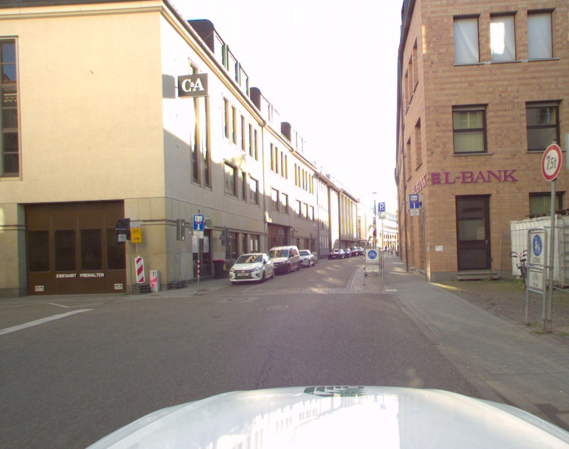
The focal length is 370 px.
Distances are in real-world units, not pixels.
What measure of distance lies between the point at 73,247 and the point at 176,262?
445 cm

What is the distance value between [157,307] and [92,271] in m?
8.34

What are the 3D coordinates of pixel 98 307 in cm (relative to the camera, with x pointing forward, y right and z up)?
(1182, -551, -253)

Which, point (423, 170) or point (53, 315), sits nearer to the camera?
point (53, 315)

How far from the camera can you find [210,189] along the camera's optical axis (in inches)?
843

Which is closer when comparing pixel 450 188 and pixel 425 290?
pixel 425 290

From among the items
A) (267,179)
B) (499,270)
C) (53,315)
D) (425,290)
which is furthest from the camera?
(267,179)

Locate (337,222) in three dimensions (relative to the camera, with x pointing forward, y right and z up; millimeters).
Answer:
(64166, 9621, 271)

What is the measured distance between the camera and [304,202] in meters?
44.4

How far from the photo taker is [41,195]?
1772 cm

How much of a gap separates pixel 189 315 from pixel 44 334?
282 cm

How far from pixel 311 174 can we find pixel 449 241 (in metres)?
34.6

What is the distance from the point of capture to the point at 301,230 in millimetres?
43026

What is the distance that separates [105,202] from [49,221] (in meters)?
3.28

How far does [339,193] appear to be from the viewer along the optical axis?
66.5 m

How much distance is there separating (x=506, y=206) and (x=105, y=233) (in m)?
17.4

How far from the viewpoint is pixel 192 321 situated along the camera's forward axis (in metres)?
8.36

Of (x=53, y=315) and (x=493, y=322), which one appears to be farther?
(x=53, y=315)

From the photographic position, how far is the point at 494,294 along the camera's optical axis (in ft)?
32.2

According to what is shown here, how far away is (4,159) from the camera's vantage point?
60.5ft

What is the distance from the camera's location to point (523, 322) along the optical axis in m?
6.39

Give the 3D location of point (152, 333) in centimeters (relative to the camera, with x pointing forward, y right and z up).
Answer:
(736, -249, -209)

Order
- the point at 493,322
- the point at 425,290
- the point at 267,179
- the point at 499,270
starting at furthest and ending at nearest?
1. the point at 267,179
2. the point at 499,270
3. the point at 425,290
4. the point at 493,322
